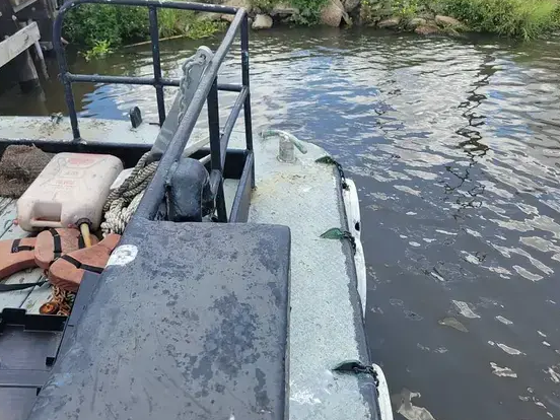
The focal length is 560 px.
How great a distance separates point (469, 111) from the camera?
8932mm

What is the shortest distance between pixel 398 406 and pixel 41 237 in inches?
109

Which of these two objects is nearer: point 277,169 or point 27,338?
point 27,338

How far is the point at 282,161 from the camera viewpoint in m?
4.32

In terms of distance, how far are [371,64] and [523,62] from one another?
117 inches

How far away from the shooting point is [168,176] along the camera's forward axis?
5.33 feet

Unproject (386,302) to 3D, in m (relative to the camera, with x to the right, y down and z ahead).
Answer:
(0.96, 0.84, 5.10)

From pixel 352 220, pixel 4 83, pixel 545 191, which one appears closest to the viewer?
pixel 352 220

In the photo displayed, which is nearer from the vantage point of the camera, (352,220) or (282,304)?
(282,304)

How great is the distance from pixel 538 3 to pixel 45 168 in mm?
13321

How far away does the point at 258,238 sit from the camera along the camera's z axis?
52.3 inches

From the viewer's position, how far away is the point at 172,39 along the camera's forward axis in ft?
44.6

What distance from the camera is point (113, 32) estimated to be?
12944mm

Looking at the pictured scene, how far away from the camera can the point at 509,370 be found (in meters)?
4.45

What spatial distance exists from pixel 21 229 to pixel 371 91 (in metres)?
7.38

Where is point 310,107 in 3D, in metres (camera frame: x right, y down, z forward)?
(0.51, -1.72, 9.35)

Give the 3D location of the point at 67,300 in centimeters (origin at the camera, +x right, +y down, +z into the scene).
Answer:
(-113, 48, 295)

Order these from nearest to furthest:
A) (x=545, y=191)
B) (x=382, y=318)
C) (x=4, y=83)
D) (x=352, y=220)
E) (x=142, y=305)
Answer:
(x=142, y=305)
(x=352, y=220)
(x=382, y=318)
(x=545, y=191)
(x=4, y=83)

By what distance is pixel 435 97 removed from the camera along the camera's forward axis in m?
9.57

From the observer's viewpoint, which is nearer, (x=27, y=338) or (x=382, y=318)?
(x=27, y=338)

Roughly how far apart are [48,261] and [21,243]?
10.0 inches

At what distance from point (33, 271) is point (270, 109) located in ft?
21.4

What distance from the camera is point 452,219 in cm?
622
